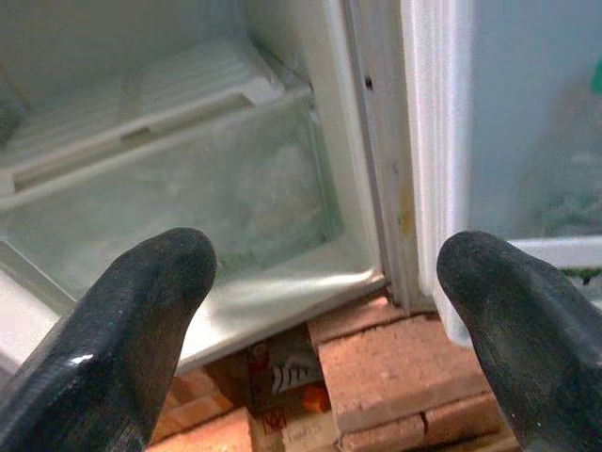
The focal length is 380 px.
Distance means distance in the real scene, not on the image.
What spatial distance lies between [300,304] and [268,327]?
49mm

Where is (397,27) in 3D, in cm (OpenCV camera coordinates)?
(6.0, -12.9, 24.4)

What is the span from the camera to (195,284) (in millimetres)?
91

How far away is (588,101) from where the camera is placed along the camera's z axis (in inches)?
9.47

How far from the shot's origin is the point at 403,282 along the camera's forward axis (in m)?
0.418

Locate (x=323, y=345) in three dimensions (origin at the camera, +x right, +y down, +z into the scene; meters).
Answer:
(0.025, 0.154, 0.496)

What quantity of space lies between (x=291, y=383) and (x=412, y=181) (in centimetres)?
48.4

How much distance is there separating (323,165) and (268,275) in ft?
0.560

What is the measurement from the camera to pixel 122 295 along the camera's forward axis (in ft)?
0.210

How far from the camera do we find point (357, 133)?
0.347m

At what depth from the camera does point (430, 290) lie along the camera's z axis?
1.302 ft

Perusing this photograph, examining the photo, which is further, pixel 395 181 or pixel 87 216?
pixel 87 216

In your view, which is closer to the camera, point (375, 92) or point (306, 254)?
point (375, 92)

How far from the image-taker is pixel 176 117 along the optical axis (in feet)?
1.248

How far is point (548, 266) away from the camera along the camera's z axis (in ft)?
0.237

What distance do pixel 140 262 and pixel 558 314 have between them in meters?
0.074

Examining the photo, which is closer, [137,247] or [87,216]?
[137,247]

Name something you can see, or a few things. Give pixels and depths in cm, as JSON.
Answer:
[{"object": "bricks", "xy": [396, 363], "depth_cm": 45.3}]
